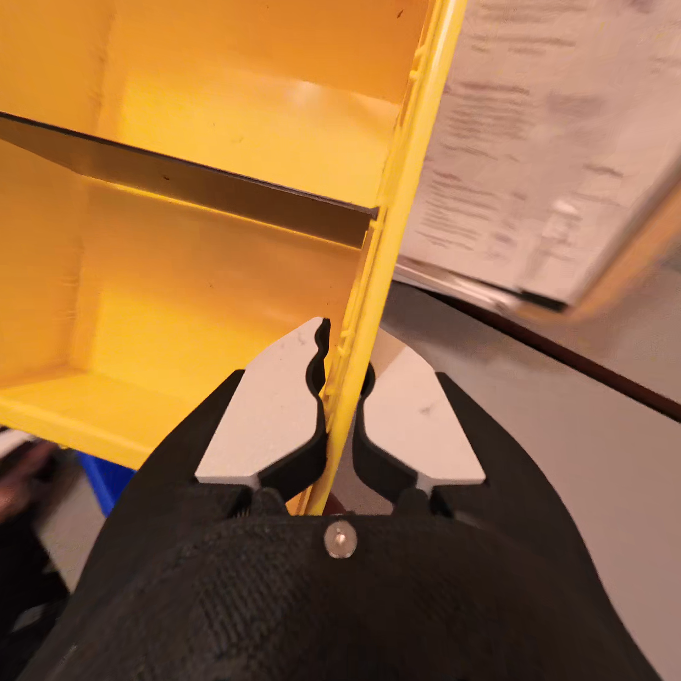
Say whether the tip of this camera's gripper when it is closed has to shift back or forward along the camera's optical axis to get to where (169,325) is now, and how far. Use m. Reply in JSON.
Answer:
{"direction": "forward", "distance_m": 0.051}

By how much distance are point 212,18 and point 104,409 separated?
0.787ft

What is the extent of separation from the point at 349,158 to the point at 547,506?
0.590ft

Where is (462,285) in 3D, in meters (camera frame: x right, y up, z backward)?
(0.122, 0.055, -0.286)

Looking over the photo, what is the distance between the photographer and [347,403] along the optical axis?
0.091 meters

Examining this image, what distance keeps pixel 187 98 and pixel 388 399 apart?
214 millimetres

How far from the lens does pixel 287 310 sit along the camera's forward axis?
0.598 feet

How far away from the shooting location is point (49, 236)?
0.564ft

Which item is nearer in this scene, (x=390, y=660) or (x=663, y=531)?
(x=390, y=660)

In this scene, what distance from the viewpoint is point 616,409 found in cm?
31.7

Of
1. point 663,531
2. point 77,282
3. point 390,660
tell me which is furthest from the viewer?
point 663,531

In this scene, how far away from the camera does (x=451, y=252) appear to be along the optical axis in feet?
0.911

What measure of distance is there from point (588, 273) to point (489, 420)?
0.239m

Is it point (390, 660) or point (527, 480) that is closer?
point (390, 660)

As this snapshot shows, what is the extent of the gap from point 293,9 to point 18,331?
244 mm

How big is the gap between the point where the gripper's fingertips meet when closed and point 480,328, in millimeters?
296

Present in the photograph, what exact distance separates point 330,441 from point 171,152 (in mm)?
198

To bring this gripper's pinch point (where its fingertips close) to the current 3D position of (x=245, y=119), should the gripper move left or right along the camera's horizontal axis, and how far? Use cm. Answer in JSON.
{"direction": "left", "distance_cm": 5.7}

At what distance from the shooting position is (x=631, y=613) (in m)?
0.262

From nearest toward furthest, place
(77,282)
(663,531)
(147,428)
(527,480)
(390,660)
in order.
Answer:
(390,660) → (527,480) → (147,428) → (77,282) → (663,531)

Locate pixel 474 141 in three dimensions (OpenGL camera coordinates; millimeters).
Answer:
(105, 156, -224)

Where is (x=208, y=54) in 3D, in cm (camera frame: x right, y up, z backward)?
(-7.8, 16.8, -16.8)

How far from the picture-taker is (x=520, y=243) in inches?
9.70

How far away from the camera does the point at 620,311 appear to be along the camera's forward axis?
0.351 metres

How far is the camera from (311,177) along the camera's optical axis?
0.169 metres

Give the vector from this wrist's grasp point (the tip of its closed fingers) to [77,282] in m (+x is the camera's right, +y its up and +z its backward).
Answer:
(-0.177, 0.031, -0.048)

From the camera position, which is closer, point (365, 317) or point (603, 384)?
point (365, 317)
